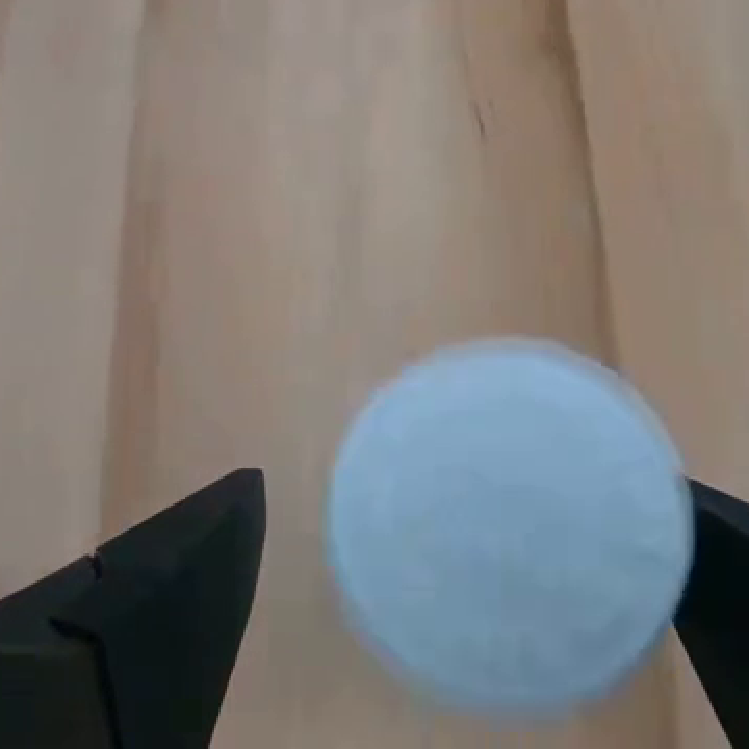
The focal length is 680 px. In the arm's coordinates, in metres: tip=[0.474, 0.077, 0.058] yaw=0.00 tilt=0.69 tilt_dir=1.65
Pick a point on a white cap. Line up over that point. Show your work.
White cap: at (506, 519)
Spot straight below the gripper: (460, 493)
Offset right in the picture ≈ 0.004 m
Offset up in the picture ≈ -0.008 m
Picture right, in the arm's axes = (cos(yaw), sin(yaw)) = (cos(0.00), sin(0.00)) = (1.000, 0.000)
Picture up, in the arm's axes = (-sin(yaw), cos(yaw)) = (0.000, 1.000)
Move = offset right × picture right + offset up × picture up = 0.004 × (1.000, 0.000) + (-0.008) × (0.000, 1.000) = (0.004, -0.008) m
Goal = tip + move = (0.474, 0.077) + (0.004, -0.008) = (0.478, 0.069) m
Length of the move = √(0.004² + (-0.008)²) = 0.009 m
Lined up before moving (within 0.02 m)? 0.009 < 0.02, so yes
